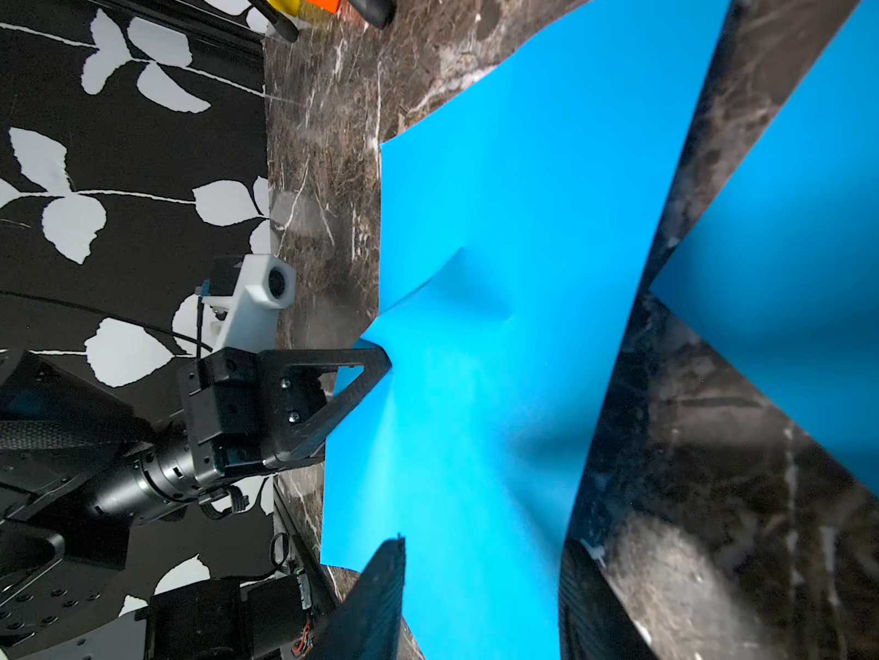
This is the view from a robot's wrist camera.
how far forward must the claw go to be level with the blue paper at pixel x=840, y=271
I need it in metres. 0.008
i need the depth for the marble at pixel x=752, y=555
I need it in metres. 0.087
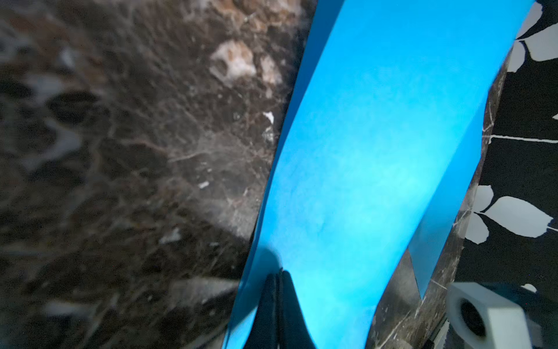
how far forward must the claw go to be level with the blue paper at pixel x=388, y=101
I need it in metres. 0.027
